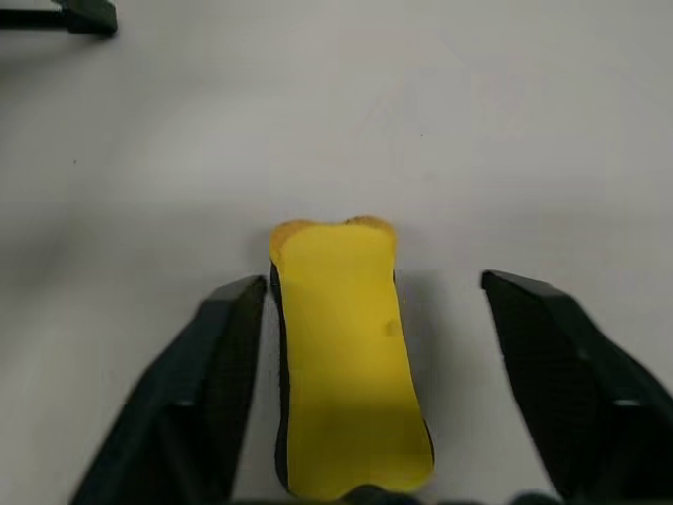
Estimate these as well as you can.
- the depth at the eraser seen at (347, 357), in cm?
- 10.8 cm
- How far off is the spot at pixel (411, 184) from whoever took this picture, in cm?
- 16.0 cm
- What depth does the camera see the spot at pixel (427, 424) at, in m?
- 0.116 m
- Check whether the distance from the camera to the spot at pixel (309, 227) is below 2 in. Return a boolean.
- false
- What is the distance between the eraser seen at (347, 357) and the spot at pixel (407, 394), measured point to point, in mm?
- 18 mm
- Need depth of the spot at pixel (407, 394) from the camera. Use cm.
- 10.5 cm
